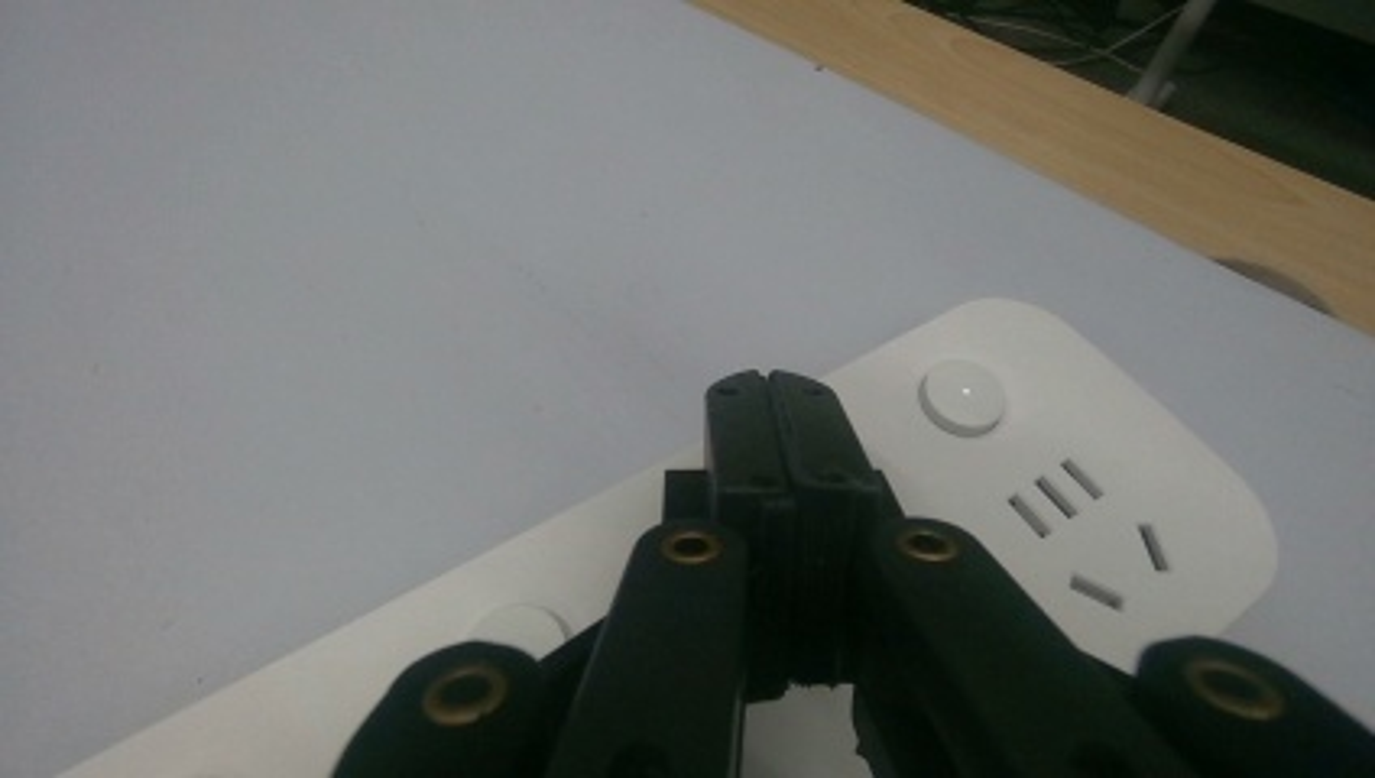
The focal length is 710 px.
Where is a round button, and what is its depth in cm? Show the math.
Location: (964, 397)
Edge pixels: (919, 398), (1003, 398)
Size in pixels = 1003 − 919 = 84 px
Physical size ≈ 1.5 cm
Distance = focal length × physical size ÷ size in pixels = 710 × 1.5 ÷ 84 = 12.7 cm
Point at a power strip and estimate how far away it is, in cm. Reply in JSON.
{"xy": [1036, 487], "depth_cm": 11.5}
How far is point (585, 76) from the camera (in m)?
0.212
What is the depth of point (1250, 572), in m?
0.109
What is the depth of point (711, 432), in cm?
9.0
